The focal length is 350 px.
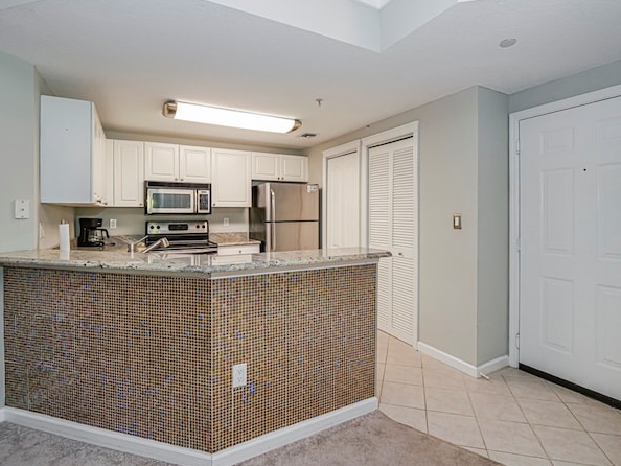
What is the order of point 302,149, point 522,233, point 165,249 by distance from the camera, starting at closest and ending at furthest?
point 522,233 < point 165,249 < point 302,149

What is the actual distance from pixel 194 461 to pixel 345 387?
0.92 meters

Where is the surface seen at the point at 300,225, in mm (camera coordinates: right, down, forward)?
(-129, -107, 4672)

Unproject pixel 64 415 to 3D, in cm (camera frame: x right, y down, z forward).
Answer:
(-142, 105, 207)

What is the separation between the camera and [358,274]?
2215 millimetres

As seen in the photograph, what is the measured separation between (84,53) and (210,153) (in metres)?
2.26

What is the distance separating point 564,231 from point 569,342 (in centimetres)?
84

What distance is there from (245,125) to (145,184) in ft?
4.82

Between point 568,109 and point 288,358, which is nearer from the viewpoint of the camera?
point 288,358

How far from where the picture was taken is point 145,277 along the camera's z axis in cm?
184

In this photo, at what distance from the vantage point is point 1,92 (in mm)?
2217

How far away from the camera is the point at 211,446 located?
1.79m

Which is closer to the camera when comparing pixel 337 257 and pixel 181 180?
pixel 337 257

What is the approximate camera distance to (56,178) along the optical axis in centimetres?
256

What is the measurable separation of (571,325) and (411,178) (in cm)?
177

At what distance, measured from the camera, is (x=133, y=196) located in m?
4.08

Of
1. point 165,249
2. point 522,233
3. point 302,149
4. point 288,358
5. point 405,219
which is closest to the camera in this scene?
point 288,358

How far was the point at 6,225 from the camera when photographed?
2232 millimetres

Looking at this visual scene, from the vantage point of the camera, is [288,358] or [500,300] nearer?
[288,358]

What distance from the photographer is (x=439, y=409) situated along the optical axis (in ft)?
7.70

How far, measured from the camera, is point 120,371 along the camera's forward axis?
6.34 feet

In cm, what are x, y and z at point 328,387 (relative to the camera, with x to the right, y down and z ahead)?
(11, 94, 214)

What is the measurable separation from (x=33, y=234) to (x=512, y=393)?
11.6 ft
